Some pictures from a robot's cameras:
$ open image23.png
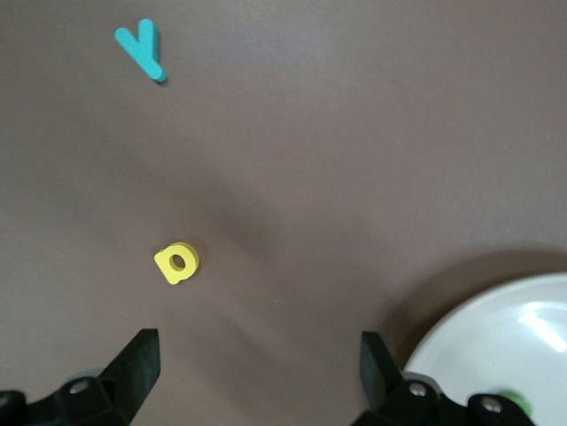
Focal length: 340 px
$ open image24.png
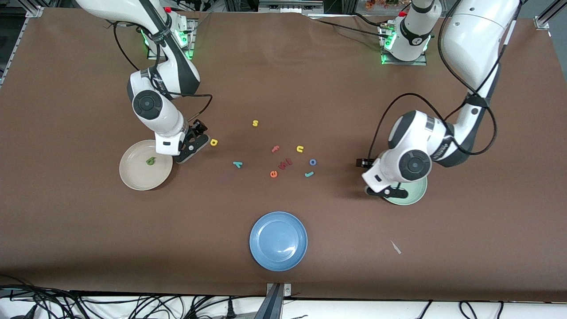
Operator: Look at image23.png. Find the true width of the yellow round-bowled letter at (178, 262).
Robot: About 0.028 m.
